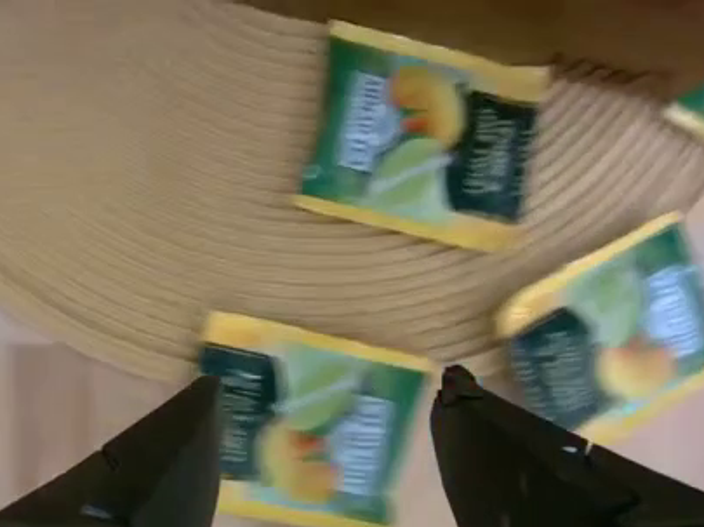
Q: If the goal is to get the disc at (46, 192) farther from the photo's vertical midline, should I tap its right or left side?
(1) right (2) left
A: 1
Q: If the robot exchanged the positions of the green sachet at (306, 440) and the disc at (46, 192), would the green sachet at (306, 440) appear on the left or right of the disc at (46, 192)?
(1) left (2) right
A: 1
